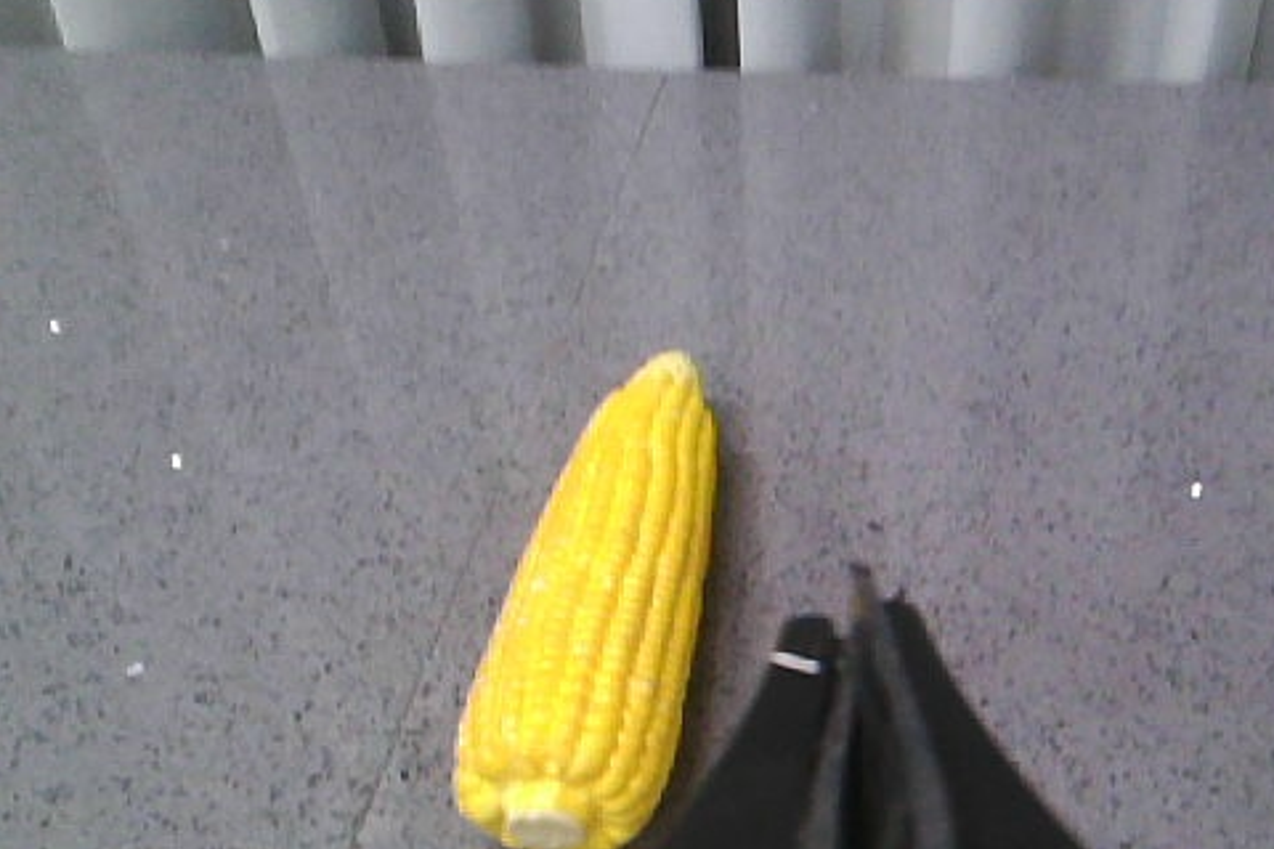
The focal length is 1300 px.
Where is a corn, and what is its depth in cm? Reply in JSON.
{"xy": [571, 715], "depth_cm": 29.6}
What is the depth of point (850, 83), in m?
0.700
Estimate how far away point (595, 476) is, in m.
0.366
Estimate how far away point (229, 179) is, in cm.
60.4
